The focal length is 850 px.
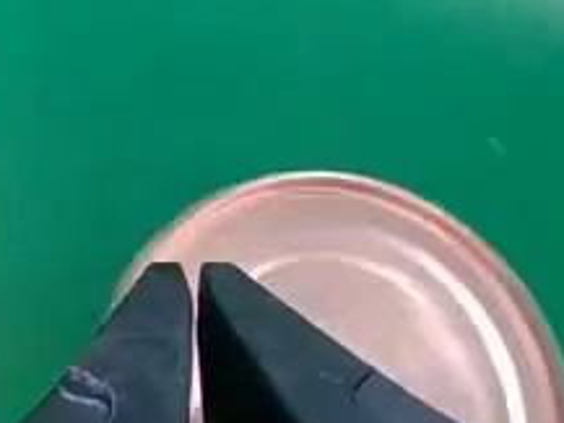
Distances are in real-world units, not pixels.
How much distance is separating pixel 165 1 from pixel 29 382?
0.104 meters

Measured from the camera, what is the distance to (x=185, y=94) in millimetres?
211

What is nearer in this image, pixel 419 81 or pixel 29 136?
pixel 29 136

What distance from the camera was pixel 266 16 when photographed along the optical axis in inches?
8.95

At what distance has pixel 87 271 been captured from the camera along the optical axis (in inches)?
7.38

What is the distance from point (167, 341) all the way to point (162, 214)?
11.9 cm

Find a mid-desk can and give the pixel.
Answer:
(393, 325)

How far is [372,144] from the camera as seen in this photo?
22.3cm

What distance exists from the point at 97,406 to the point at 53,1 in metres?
0.163

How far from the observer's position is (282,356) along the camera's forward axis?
7.9 centimetres

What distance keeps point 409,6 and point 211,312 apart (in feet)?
0.568

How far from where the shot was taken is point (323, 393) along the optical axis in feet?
0.237

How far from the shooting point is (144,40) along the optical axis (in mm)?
213

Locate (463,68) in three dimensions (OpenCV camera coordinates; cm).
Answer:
(4.8, -3.9, 24.2)

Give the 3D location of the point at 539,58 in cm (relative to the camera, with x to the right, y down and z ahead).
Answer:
(7.1, -4.4, 25.2)

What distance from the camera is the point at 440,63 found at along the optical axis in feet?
0.787
